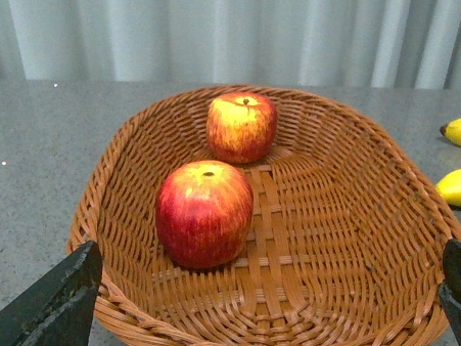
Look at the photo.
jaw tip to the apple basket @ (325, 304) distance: 18.2 cm
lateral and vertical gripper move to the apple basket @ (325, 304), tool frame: right: 5.3 cm / down: 14.0 cm
